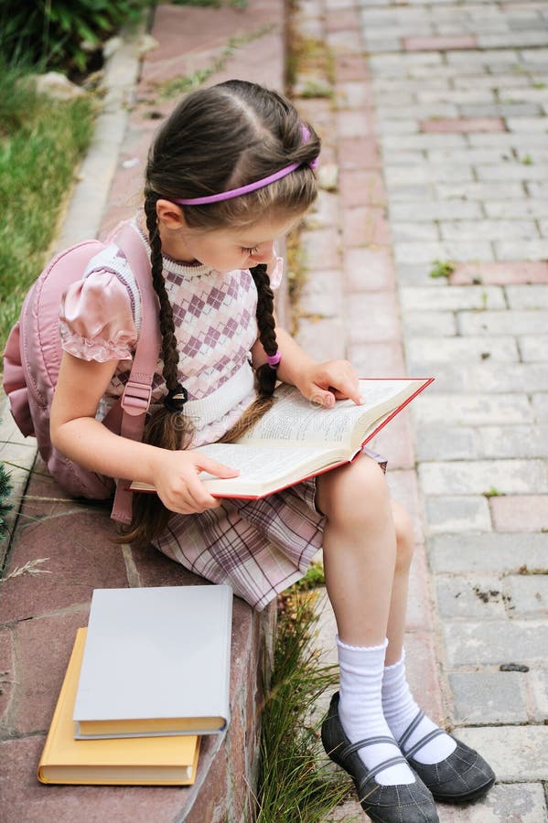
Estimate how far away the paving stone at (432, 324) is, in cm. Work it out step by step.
Edges: (403, 324), (455, 324)
True size ≈ 19.2 cm
Size in pixels = 455 - 403 = 52 px
Focal length ≈ 940 px
Distance from the camera = focal length * true size / size in pixels = 940 * 19.2 / 52 = 347.1 cm
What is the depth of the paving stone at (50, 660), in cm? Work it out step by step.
Edges: (52, 610), (3, 738)
True size ≈ 26.3 cm
Size in pixels = sqrt((52 - 3)^2 + (738 - 610)^2) = 137 px
Distance from the camera = focal length * true size / size in pixels = 940 * 26.3 / 137 = 180.5 cm
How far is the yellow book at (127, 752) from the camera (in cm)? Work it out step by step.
Edges: (43, 747), (200, 747)
True size ≈ 25.9 cm
Size in pixels = 200 - 43 = 157 px
Distance from the camera = focal length * true size / size in pixels = 940 * 25.9 / 157 = 155.1 cm
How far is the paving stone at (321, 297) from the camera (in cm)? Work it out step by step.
Edges: (326, 270), (326, 318)
True size ≈ 18.6 cm
Size in pixels = 318 - 270 = 48 px
Distance from the camera = focal length * true size / size in pixels = 940 * 18.6 / 48 = 364.2 cm
